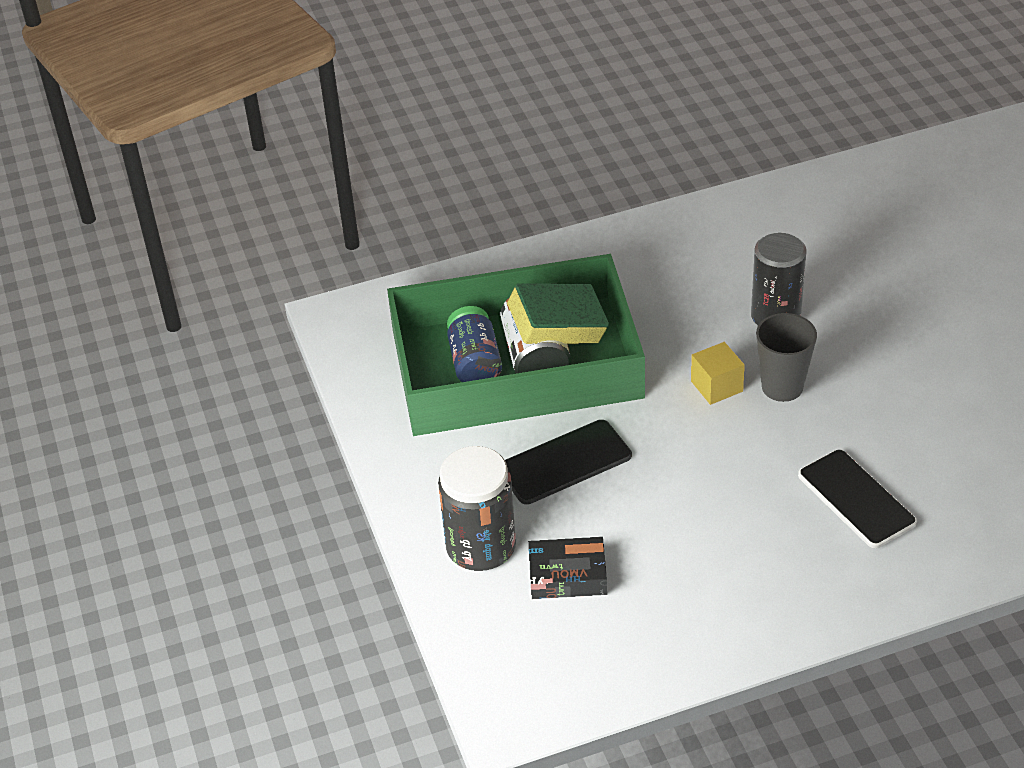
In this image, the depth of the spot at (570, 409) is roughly 2.32 m.
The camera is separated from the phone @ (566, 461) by 2.25 m.
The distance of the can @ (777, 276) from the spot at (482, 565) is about 0.55 m.
